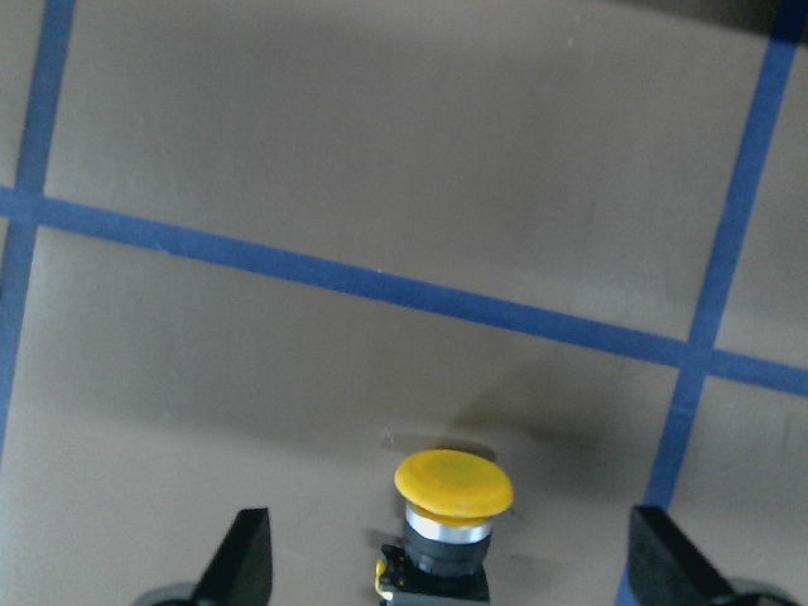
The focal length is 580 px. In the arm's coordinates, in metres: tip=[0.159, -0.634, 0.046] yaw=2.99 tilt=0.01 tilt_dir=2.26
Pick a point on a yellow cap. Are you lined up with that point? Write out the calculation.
Yellow cap: pixel (447, 482)
Going straight down, the gripper lands at: (447, 484)
Gap right in the image ≈ 0.000 m
Gap up in the image ≈ 0.000 m
Image right, in the arm's axes = (cos(yaw), sin(yaw)) = (cos(2.99), sin(2.99)) = (-0.989, 0.151)
Image up, in the arm's axes = (-sin(yaw), cos(yaw)) = (-0.151, -0.989)
Move = gap right × image right + gap up × image up = 0.000 × (-0.989, 0.151) + 0.000 × (-0.151, -0.989) = (0.000, 0.000) m
Goal = tip + move = (0.159, -0.634) + (0.000, 0.000) = (0.159, -0.634) m
Distance to move = √(0.000² + 0.000²) = 0.000 m
Lined up (within 0.02 m)? 0.000 < 0.02, so yes
